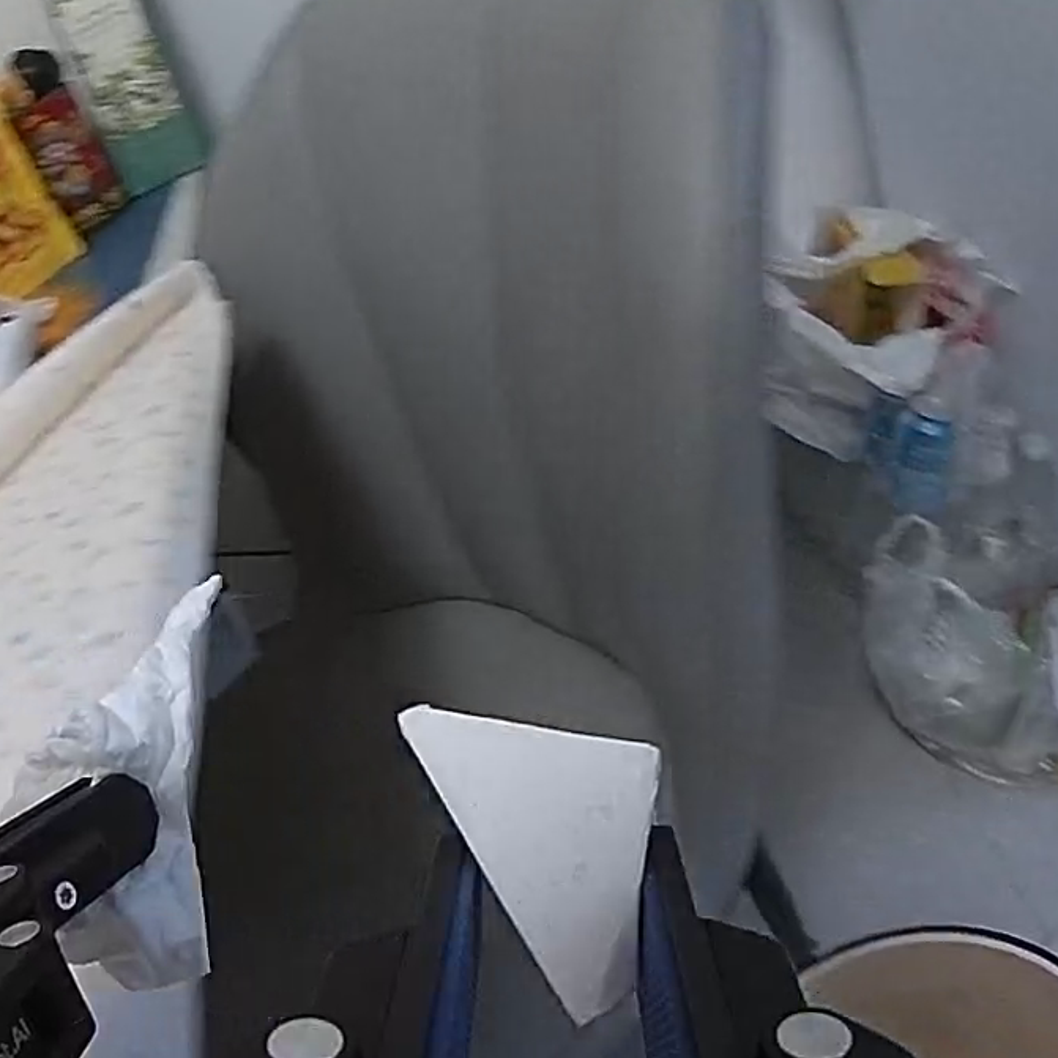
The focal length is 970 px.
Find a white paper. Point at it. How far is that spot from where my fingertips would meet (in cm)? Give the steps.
Where the fingertips would meet: at (553, 878), depth ≈ 12.9 cm
White paper: at (549, 812), depth ≈ 11.5 cm
Ahead = object depth − fingertip depth = 11.5 − 12.9 = -1.4 cm
Right of the fingertips ≈ -0.1 cm
Down from the fingertips ≈ -1.2 cm
Straight-line distance = √(ahead² + right² + down²) = √((-1.4)² + (-0.1)² + (-1.2)²) = 1.8 cm
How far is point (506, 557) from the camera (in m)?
0.685
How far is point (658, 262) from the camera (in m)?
0.361
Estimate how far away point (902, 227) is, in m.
1.027
